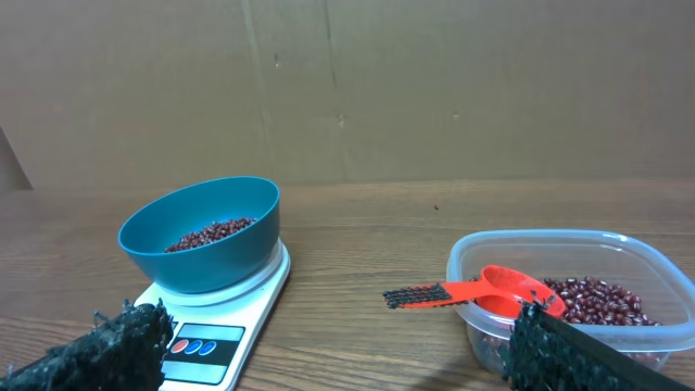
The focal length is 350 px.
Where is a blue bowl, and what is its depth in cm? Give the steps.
Position in the image: (201, 269)
Endpoints: (134, 260), (278, 212)
Span in pixels = √((278 - 134)² + (260 - 212)²) = 152 px
True span ≈ 13.7 cm
Depth = focal length · true span / span in pixels = 350 · 13.7 / 152 = 31.5 cm
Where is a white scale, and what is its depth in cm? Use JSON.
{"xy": [220, 316], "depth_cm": 34.1}
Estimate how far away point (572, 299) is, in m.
0.295
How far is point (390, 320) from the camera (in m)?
0.337
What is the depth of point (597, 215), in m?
0.456
